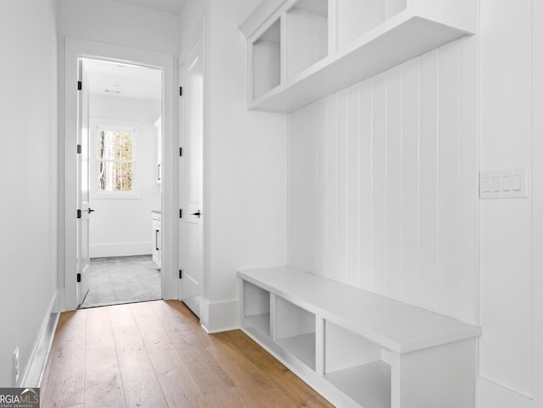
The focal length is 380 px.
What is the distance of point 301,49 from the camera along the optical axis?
8.02ft

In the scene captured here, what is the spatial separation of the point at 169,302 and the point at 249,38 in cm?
250

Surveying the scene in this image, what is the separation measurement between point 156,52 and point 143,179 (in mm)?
3708

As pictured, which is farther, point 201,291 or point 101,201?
point 101,201

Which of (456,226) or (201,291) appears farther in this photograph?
(201,291)

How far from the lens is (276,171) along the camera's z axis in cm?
304

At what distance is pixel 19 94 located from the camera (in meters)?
1.73

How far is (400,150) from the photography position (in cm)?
191

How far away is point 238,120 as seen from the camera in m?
2.94

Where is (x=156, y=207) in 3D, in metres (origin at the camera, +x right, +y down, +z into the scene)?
(-2.16, 0.07, 7.27)

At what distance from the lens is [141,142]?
23.5 feet

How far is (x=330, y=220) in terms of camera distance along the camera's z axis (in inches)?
98.3

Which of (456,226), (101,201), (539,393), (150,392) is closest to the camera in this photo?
(539,393)

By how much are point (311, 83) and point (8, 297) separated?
180cm

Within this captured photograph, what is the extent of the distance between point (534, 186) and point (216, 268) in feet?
6.92

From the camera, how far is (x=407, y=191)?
1.87 metres

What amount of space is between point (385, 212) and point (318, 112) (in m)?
0.95

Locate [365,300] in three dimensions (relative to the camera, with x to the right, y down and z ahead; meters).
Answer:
(0.49, 0.50, 1.96)

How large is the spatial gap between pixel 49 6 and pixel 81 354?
96.7 inches

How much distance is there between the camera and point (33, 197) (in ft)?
6.95

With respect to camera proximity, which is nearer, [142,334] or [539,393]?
[539,393]

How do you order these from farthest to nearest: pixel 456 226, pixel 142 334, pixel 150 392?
pixel 142 334 > pixel 150 392 > pixel 456 226

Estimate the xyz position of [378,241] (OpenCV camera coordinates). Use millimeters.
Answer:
(586, 203, 2063)
